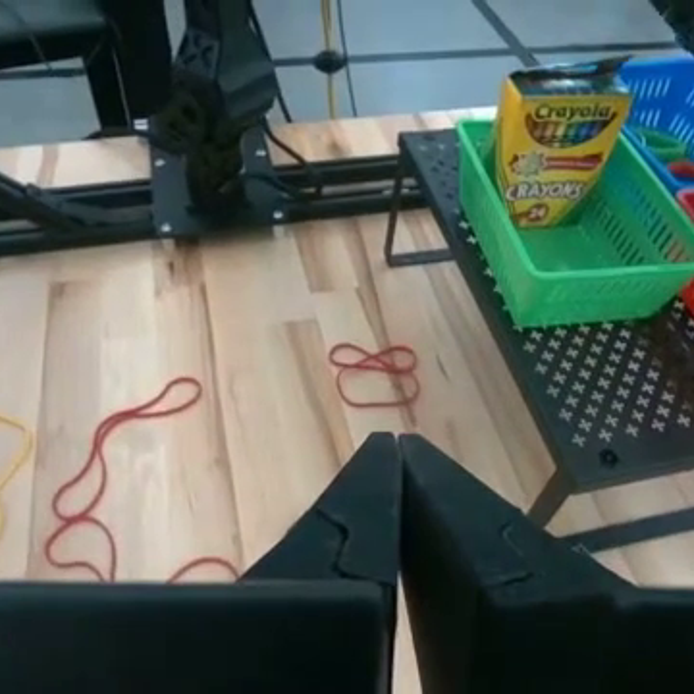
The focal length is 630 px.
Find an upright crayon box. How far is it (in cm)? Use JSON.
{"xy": [561, 124], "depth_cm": 37.0}
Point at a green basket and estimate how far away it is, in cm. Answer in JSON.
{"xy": [602, 232], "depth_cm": 42.1}
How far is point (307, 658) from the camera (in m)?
0.035
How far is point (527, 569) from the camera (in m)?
0.061
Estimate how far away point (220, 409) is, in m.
0.488
